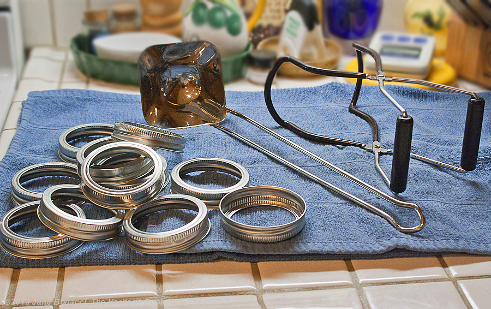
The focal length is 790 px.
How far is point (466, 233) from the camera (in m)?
0.823
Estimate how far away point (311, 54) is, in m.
1.179
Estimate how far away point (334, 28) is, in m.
1.275
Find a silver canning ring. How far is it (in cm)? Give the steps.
Pixel: (73, 221)
Opposite edges: (41, 201), (119, 233)
Span in pixels = √((119 − 41)² + (233 − 201)²) = 84 px
Real span ≈ 8.6 cm
Distance = focal length × real span / span in pixels = 790 × 8.6 / 84 = 80.9 cm
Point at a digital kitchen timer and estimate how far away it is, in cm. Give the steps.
Pixel: (402, 53)
Opposite edges: (366, 55), (432, 55)
Span in pixels = 432 − 366 = 66 px
Real span ≈ 9.9 cm
Distance = focal length × real span / span in pixels = 790 × 9.9 / 66 = 118.5 cm
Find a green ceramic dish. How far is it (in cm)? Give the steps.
Pixel: (132, 68)
Opposite edges: (75, 61), (246, 68)
Span in pixels = √((246 − 75)² + (68 − 61)²) = 171 px
Real span ≈ 25.1 cm
Distance = focal length × real span / span in pixels = 790 × 25.1 / 171 = 116.0 cm
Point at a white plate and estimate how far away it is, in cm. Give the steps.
Pixel: (129, 44)
Opposite edges: (95, 49), (178, 37)
Span in pixels = √((178 − 95)² + (49 − 37)²) = 84 px
Real span ≈ 12.7 cm
Distance = focal length × real span / span in pixels = 790 × 12.7 / 84 = 119.4 cm
